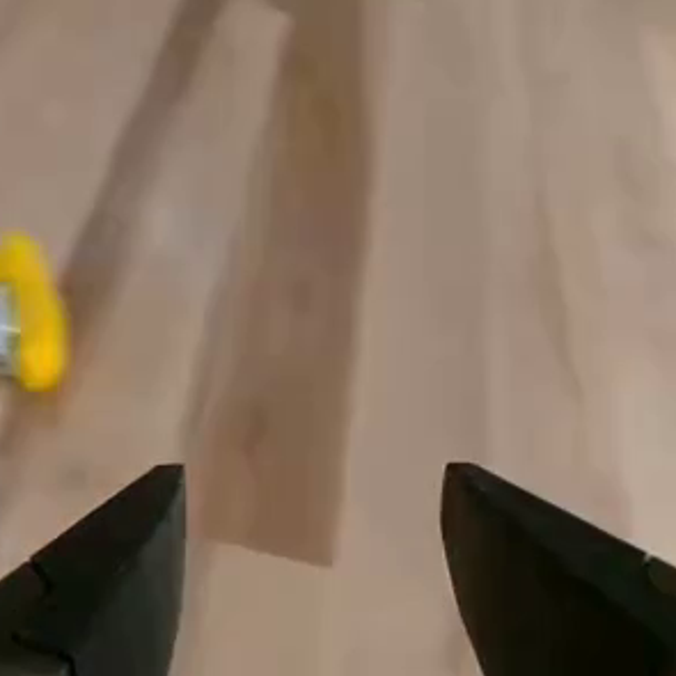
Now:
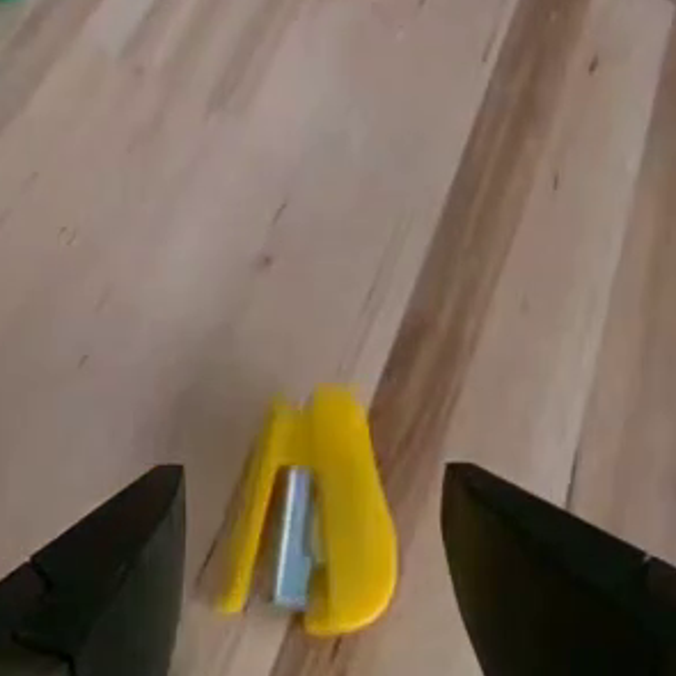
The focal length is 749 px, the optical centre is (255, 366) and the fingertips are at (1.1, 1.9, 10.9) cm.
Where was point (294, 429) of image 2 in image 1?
out of view
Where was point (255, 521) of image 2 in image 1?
out of view
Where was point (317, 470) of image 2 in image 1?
[6, 279]
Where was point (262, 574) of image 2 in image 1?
out of view
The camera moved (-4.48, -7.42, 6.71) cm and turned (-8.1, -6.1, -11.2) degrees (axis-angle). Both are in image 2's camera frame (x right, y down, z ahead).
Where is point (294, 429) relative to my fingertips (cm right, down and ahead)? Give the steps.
In image 1: out of view, so can't triangulate
Depth by eye ≈ 12.2 cm
Right of the camera = (x − centre x) × depth / focal length = (294 − 255) × 12.2 / 749 = 0.6 cm
Down from the camera = (y − centre y) × depth / focal length = (429 − 366) × 12.2 / 749 = 1.0 cm
From the fingertips = (right, down, depth) − fingertips = (0.6, 1.0, 12.2) − (1.1, 1.9, 10.9) = (-0.5, -0.9, 1.3) cm
Between the fingers? maybe
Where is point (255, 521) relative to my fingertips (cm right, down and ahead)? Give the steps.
In image 1: out of view, so can't triangulate
Depth by eye ≈ 12.1 cm
Right of the camera = (x − centre x) × depth / focal length = (255 − 255) × 12.1 / 749 = 0.0 cm
Down from the camera = (y − centre y) × depth / focal length = (521 − 366) × 12.1 / 749 = 2.5 cm
From the fingertips = (right, down, depth) − fingertips = (0.0, 2.5, 12.1) − (1.1, 1.9, 10.9) = (-1.1, 0.6, 1.2) cm
Between the fingers? maybe
